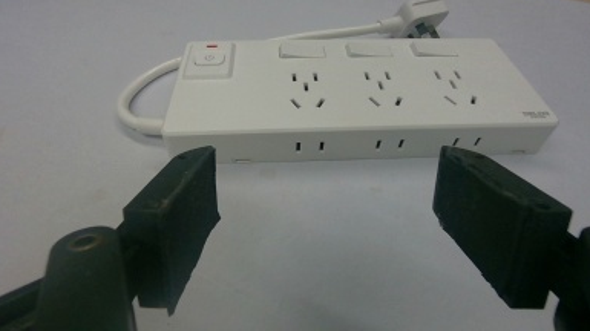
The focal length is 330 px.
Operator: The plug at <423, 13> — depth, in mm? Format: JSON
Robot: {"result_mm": 241}
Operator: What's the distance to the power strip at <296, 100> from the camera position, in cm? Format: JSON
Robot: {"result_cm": 18.0}
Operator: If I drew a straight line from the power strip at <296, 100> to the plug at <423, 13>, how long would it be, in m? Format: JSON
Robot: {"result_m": 0.132}
